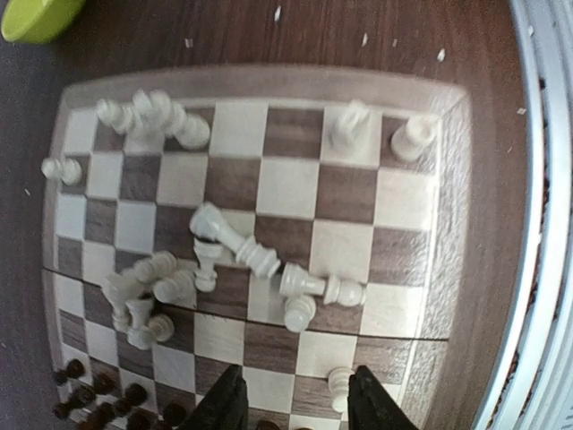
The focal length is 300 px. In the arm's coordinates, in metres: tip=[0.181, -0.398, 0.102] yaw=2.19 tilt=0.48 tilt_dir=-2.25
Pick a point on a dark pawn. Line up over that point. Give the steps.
Dark pawn: at (134, 394)
Where the gripper would land: (313, 327)
Offset right in the picture ≈ -0.117 m
Offset up in the picture ≈ -0.060 m
Picture right, in the arm's axes = (cos(yaw), sin(yaw)) = (cos(2.19), sin(2.19)) = (-0.580, 0.814)
Picture up, in the arm's axes = (-sin(yaw), cos(yaw)) = (-0.814, -0.580)
Move = offset right * picture right + offset up * picture up = -0.117 * (-0.580, 0.814) + (-0.060) * (-0.814, -0.580) = (0.117, -0.060) m
New position = tip + move = (0.181, -0.398) + (0.117, -0.060) = (0.298, -0.458) m
Distance to move = sqrt(0.117^2 + (-0.060)^2) = 0.131 m
Lined up to begin with (within 0.02 m)? 0.131 >= 0.02, so no
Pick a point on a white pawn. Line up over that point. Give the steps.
White pawn: at (66, 169)
Where the gripper would land: (313, 327)
Offset right in the picture ≈ -0.161 m
Offset up in the picture ≈ 0.091 m
Picture right, in the arm's axes = (cos(yaw), sin(yaw)) = (cos(2.19), sin(2.19)) = (-0.580, 0.814)
Picture up, in the arm's axes = (-sin(yaw), cos(yaw)) = (-0.814, -0.580)
Move = offset right * picture right + offset up * picture up = -0.161 * (-0.580, 0.814) + 0.091 * (-0.814, -0.580) = (0.019, -0.184) m
New position = tip + move = (0.181, -0.398) + (0.019, -0.184) = (0.200, -0.582) m
Distance to move = sqrt(0.019^2 + (-0.184)^2) = 0.185 m
Lined up to begin with (within 0.02 m)? 0.185 >= 0.02, so no
